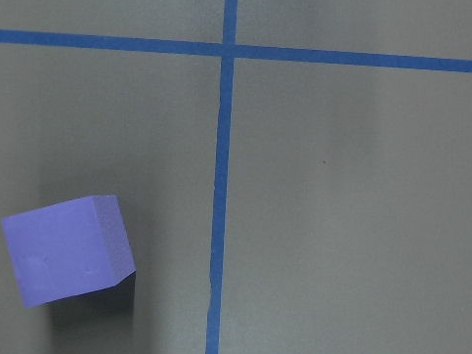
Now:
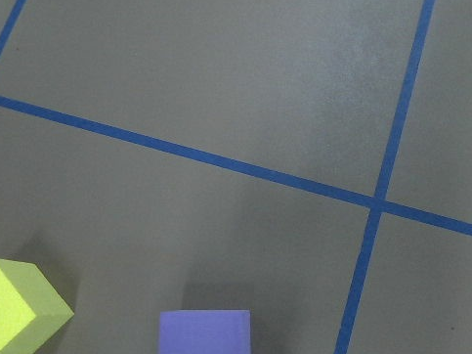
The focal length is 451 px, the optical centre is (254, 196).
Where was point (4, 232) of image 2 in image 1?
out of view
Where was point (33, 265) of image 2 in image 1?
out of view
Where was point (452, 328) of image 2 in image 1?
[325, 162]
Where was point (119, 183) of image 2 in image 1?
out of view
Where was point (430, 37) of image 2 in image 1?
out of view
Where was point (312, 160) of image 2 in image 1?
[146, 15]
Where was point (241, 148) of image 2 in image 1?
[61, 16]
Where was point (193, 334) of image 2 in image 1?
[44, 232]
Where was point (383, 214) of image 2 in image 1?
[236, 60]
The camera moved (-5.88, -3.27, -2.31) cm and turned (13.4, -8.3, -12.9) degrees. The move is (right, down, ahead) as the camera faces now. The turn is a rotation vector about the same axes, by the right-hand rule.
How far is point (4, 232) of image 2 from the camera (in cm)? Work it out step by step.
Match in image 1: out of view, so can't triangulate
Depth ~ 41.2 cm
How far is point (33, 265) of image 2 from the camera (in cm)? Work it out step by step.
Match in image 1: out of view, so can't triangulate
Depth ~ 39.5 cm
